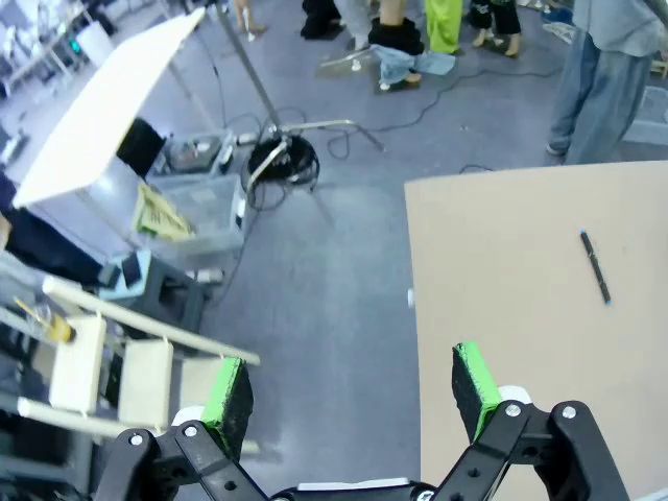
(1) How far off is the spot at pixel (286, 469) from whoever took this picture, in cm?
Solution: 125.0cm.
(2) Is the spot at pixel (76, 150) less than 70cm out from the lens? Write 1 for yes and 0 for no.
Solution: 0
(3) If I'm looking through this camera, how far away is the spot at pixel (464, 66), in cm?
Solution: 208.0cm.
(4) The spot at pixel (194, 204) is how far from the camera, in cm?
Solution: 194.5cm.
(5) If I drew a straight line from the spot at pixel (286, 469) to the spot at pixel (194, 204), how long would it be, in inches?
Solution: 55.3in.
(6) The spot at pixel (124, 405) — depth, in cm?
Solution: 108.9cm.
